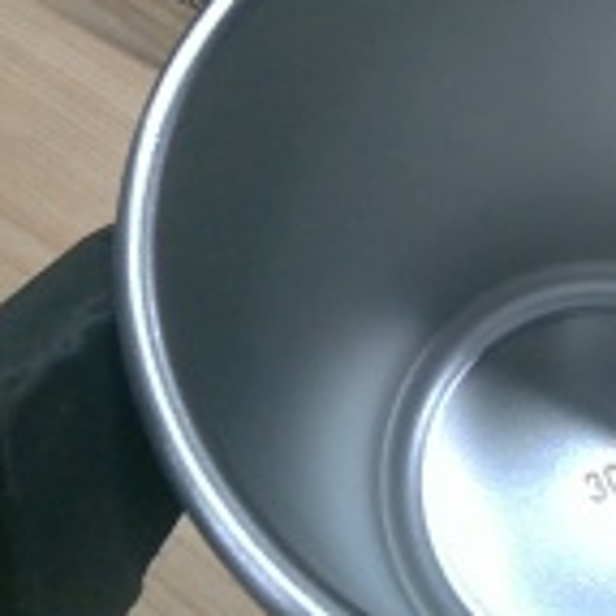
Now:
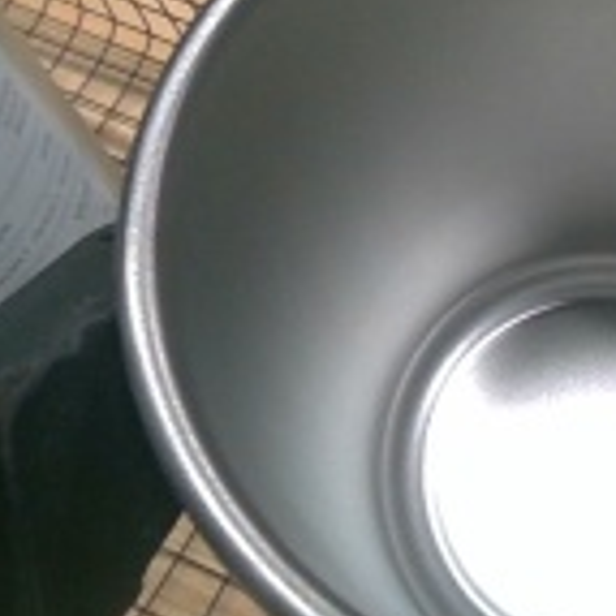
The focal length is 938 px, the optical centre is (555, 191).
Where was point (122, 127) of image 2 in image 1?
out of view
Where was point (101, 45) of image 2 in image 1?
out of view
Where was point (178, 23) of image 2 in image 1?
out of view
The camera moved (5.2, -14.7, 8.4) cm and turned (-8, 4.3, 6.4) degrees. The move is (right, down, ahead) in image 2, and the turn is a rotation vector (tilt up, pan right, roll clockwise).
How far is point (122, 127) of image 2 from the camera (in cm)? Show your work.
In image 1: out of view, so can't triangulate
Estimated depth ≈ 27.2 cm
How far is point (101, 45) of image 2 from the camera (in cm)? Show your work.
In image 1: out of view, so can't triangulate
Estimated depth ≈ 28.6 cm
